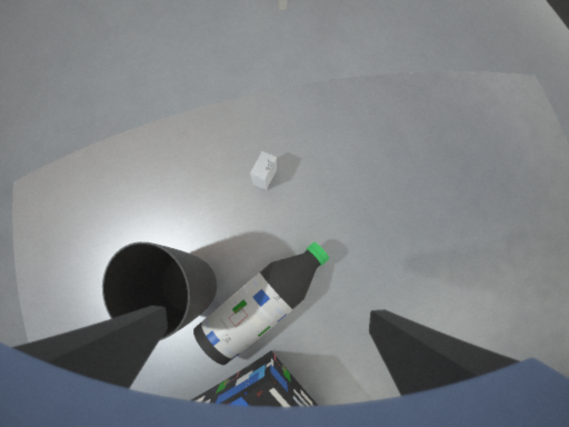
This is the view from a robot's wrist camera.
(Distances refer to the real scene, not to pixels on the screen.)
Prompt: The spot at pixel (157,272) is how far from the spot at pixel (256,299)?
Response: 14 centimeters.

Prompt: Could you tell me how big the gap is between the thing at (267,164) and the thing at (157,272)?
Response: 12 centimeters.

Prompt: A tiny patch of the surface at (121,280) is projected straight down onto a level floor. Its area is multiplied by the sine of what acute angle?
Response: 1°.

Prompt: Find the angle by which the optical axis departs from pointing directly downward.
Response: 11°.

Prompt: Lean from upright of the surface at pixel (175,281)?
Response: 90°.

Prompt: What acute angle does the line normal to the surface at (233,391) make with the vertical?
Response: 90°.

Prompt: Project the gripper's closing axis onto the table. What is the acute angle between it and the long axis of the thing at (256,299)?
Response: 42°.

